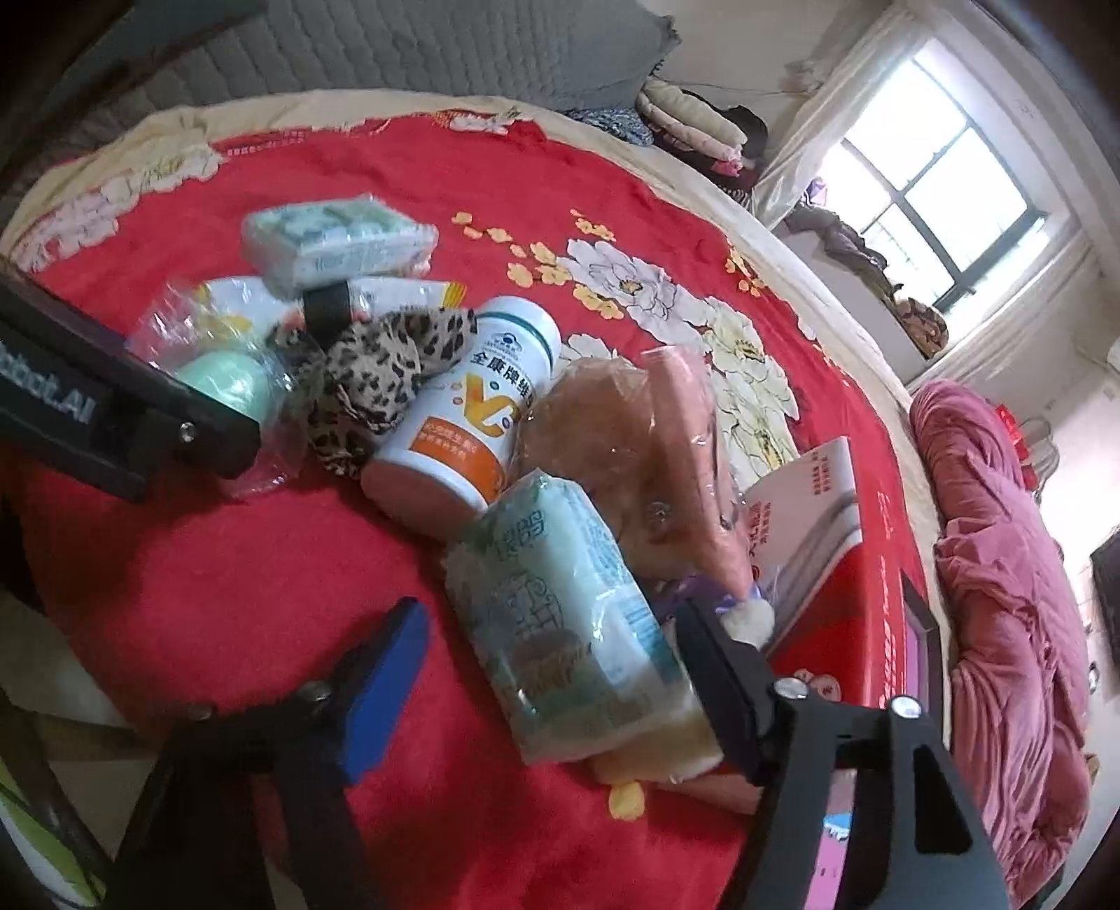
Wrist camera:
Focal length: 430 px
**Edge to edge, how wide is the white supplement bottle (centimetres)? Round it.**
Approx. 4 cm

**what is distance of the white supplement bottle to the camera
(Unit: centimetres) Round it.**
Approx. 13 cm

